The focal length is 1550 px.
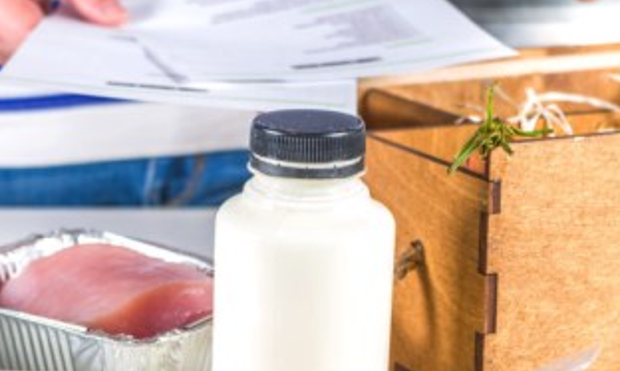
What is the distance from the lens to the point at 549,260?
855 millimetres

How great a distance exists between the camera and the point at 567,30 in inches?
82.8

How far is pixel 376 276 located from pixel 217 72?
23 centimetres

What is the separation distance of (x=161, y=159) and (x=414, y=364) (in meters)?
0.52

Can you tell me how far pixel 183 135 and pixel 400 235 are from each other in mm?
499

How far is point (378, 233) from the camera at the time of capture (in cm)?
74

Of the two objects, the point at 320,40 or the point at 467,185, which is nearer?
the point at 467,185

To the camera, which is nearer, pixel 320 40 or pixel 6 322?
pixel 6 322

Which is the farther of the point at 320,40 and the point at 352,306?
the point at 320,40

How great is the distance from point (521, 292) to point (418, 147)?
0.42 feet

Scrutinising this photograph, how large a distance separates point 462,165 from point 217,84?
0.16 metres

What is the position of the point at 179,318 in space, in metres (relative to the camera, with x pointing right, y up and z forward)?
(-0.07, -0.07, 0.85)

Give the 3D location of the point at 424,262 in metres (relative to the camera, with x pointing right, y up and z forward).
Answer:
(0.06, -0.04, 0.89)

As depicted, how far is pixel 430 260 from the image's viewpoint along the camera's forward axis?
88cm

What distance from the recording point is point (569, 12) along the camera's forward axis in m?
2.11

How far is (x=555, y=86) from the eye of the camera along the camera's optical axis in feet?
3.57

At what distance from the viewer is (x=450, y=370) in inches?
34.5

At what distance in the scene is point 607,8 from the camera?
2124 mm

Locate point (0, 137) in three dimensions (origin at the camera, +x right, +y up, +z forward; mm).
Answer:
(-274, 42, 1363)

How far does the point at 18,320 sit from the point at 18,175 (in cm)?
55

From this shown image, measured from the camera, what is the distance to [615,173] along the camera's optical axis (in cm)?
86
